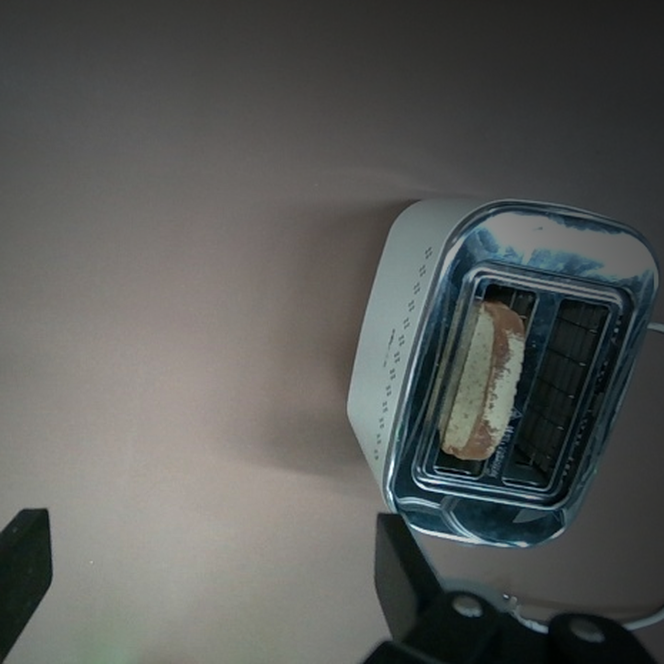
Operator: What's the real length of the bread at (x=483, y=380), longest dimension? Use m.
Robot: Approximately 0.102 m
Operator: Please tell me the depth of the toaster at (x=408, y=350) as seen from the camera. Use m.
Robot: Approximately 0.390 m
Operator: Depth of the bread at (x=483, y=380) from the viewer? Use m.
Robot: Approximately 0.339 m
